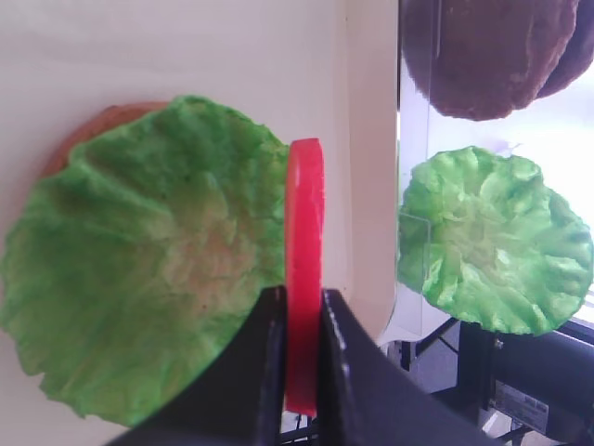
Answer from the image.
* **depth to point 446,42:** 214 mm.
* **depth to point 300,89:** 207 mm.
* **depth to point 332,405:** 79 mm.
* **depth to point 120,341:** 154 mm.
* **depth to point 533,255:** 254 mm.
